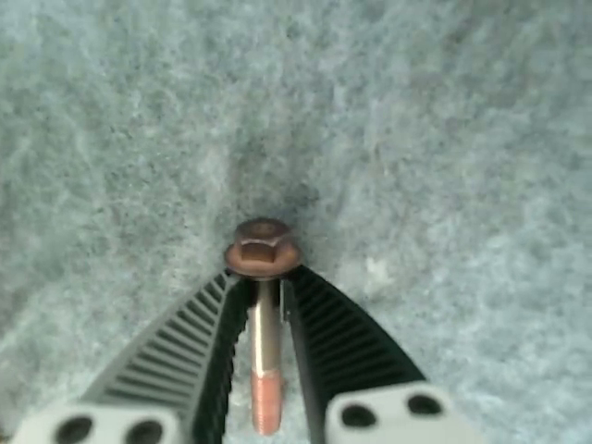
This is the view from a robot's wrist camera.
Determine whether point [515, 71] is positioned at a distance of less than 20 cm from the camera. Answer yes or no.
Yes.
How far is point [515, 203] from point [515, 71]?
Roughly 3.3 cm in a straight line.
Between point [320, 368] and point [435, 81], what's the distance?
Just about 7.2 cm.
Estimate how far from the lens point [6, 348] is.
It's about 13.8 cm away.
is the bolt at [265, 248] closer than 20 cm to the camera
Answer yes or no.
Yes.
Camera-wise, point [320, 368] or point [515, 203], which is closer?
Should be point [320, 368].
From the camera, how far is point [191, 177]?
Approximately 11.2 cm.
